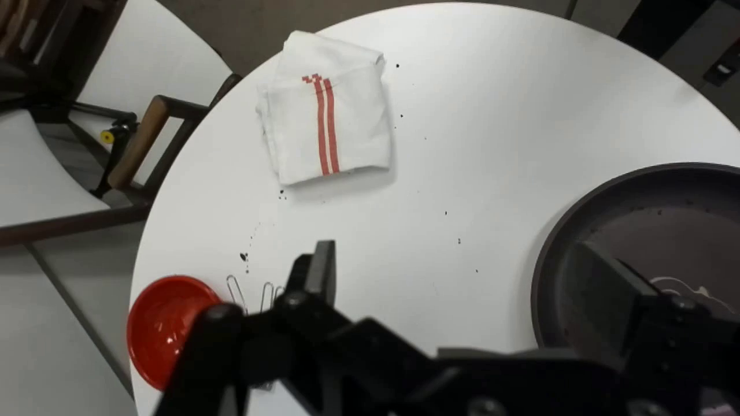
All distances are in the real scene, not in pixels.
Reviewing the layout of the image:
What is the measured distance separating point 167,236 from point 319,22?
1.11 m

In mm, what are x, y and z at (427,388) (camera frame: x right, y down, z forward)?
(11, 33, 78)

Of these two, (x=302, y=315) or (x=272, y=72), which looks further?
(x=272, y=72)

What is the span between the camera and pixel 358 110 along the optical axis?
594mm

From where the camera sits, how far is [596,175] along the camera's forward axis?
0.53m

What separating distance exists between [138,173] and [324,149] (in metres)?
0.66

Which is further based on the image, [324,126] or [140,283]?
[140,283]

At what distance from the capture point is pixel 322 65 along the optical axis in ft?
2.03

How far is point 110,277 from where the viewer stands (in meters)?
1.14

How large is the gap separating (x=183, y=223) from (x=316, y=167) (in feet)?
0.84

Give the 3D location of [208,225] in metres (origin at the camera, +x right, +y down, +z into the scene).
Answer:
(-0.258, 0.026, 0.677)

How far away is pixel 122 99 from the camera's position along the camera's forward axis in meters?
1.20

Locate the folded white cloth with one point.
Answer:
(358,127)

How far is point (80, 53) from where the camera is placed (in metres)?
1.26

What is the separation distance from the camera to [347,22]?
63.4 cm

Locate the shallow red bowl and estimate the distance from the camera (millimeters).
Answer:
(165, 323), 642 millimeters

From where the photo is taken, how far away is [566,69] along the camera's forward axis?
1.800 ft

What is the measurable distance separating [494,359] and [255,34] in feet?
5.65

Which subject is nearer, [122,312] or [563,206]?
[563,206]
